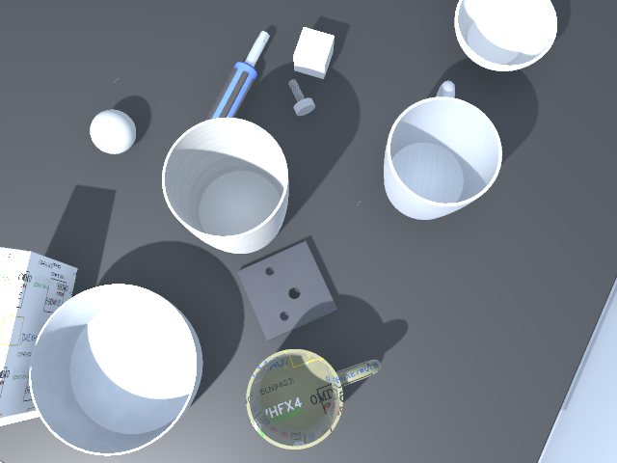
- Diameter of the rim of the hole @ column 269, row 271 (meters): 0.008 m
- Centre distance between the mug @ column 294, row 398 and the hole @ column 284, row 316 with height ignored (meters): 0.066 m
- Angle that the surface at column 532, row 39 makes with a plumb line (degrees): 36 deg
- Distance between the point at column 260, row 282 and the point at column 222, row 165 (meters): 0.109 m
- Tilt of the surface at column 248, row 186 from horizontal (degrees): 0 deg
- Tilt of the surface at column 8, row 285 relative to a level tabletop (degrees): 0 deg
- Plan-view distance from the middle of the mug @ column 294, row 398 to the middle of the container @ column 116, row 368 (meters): 0.141 m
